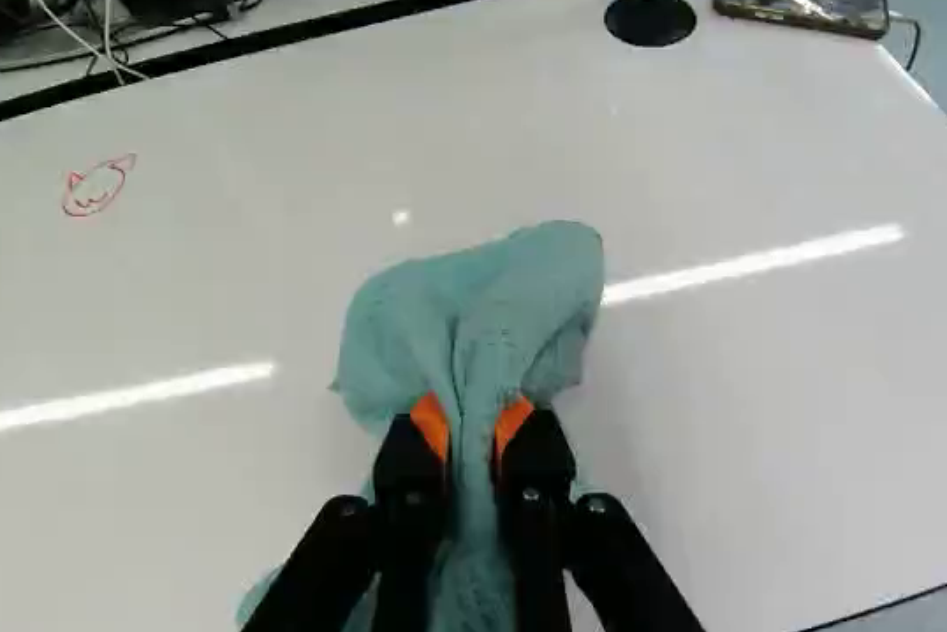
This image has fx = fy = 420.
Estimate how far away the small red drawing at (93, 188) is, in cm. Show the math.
True size ≈ 6.5 cm
Opposite edges: (62, 199), (126, 178)
Size in pixels = sqrt((126 - 62)^2 + (199 - 178)^2) = 67 px
Depth = focal length * true size / size in pixels = 420 * 6.5 / 67 = 40.7 cm
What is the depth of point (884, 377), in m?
0.27
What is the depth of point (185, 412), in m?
0.30
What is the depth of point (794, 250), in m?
0.31
